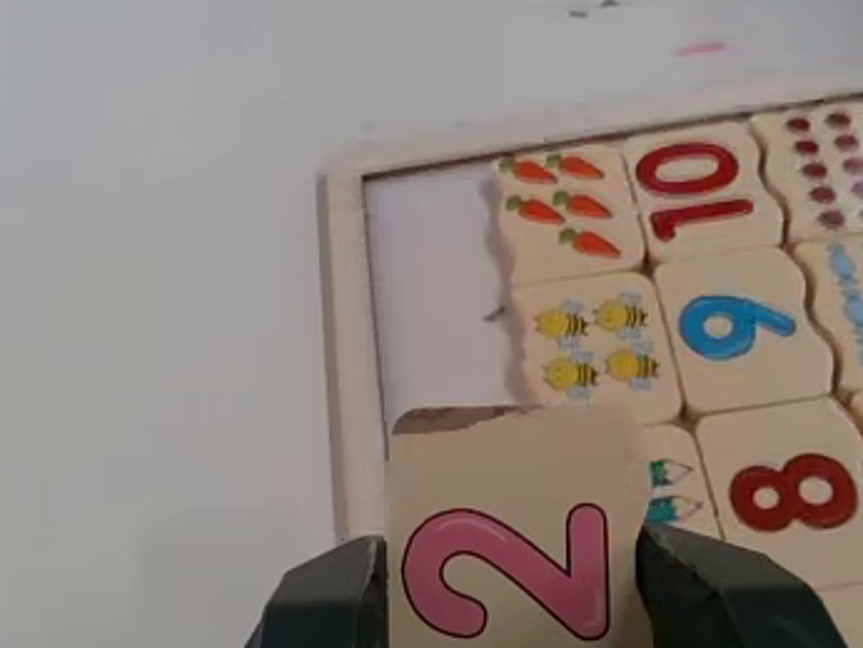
Could you tell me the width of the tile located at (749, 347)? No need to be exact. Reply in plain English.
Answer:
My estimate is 26mm.
